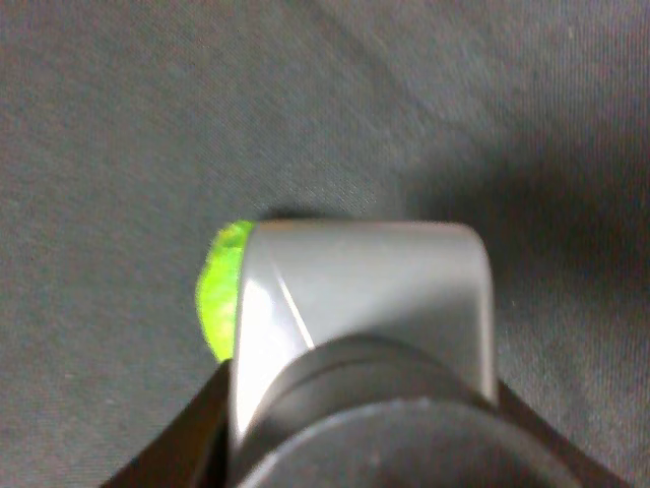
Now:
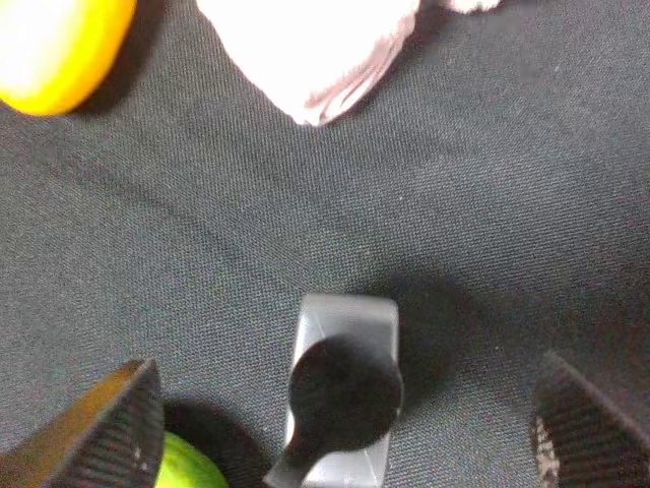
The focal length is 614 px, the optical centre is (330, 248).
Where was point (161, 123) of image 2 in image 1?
out of view
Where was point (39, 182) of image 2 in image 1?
out of view
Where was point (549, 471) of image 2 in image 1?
on the gripper
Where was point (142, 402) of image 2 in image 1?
on the gripper
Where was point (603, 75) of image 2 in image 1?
out of view
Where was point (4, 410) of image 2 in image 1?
[131, 201]
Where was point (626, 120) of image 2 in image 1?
out of view
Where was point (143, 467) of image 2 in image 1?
on the gripper
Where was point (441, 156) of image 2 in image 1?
out of view
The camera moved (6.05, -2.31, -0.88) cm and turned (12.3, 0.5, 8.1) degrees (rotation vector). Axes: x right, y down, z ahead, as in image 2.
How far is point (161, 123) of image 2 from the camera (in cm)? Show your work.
Same point in image 1: out of view, so can't triangulate
Estimated depth ≈ 31.8 cm
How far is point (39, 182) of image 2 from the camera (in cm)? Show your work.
Same point in image 1: out of view, so can't triangulate
Estimated depth ≈ 31.4 cm
